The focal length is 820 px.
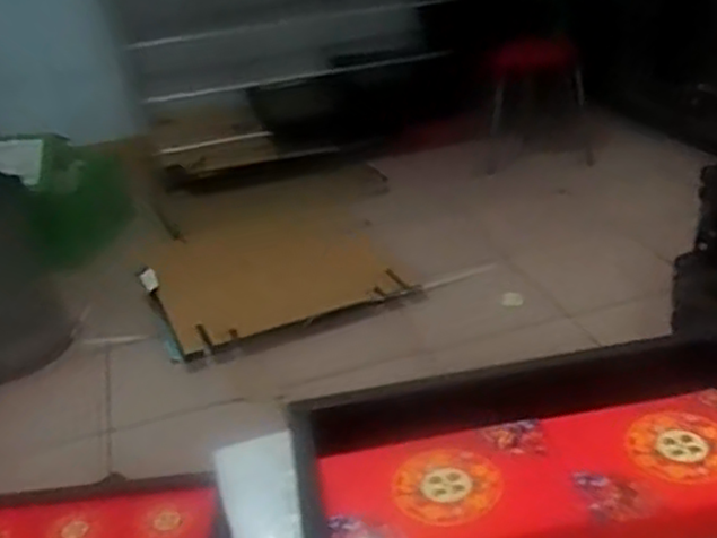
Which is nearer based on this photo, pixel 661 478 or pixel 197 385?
pixel 661 478

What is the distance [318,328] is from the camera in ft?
8.019

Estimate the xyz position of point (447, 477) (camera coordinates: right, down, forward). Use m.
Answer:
(0.073, 0.170, 0.660)

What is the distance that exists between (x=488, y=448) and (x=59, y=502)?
0.909 meters

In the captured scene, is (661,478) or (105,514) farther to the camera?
(105,514)

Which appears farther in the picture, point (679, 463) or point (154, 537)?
point (154, 537)

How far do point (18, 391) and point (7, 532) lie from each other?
3.862 feet

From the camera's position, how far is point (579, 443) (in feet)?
2.228

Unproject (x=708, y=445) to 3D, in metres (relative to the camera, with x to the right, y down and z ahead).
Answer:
(0.287, 0.145, 0.657)

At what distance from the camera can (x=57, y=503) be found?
4.385 ft

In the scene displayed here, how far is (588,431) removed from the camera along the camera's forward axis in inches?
27.34

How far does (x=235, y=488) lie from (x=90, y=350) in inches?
71.44

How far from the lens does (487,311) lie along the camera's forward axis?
234.9 centimetres

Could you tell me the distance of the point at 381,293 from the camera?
244.9 centimetres

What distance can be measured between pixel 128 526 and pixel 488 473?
0.731m

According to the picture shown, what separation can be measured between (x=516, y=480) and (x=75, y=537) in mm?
820

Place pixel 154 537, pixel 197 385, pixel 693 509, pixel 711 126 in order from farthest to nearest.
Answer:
pixel 197 385, pixel 711 126, pixel 154 537, pixel 693 509

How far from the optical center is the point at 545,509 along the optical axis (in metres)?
0.623

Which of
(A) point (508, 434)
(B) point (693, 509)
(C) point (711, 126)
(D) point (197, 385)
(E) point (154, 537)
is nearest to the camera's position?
(B) point (693, 509)

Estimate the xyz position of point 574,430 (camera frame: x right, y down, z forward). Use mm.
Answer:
(187, 140, 700)

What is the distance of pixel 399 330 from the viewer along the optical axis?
7.900 feet

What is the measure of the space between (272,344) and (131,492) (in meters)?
1.091

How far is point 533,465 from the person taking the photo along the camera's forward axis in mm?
663
